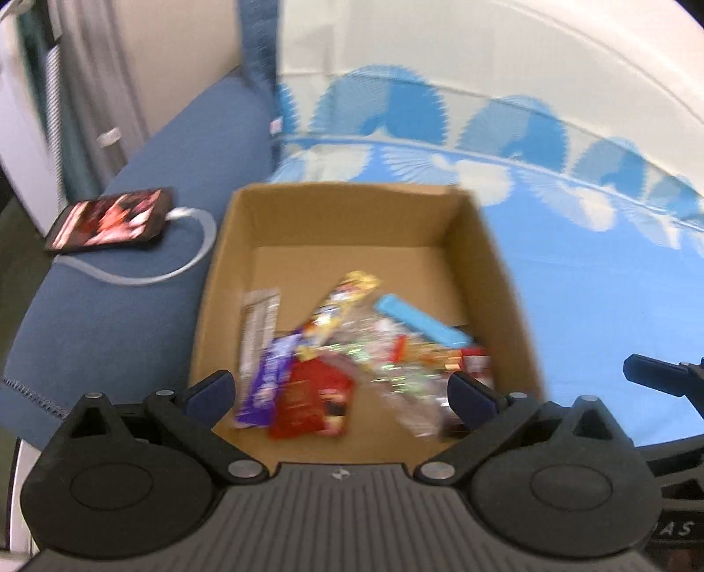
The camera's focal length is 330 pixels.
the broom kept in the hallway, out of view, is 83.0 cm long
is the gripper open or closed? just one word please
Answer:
open
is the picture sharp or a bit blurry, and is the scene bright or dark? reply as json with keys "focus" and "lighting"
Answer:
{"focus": "a bit blurry", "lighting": "bright"}
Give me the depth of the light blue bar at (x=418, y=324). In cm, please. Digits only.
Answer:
34.8
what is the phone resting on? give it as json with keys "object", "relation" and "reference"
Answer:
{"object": "phone", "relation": "on", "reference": "blue padded furniture"}
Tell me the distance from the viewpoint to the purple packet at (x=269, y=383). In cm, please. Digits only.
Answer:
29.0
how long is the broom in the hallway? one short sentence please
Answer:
the broom is 83.0 cm long.
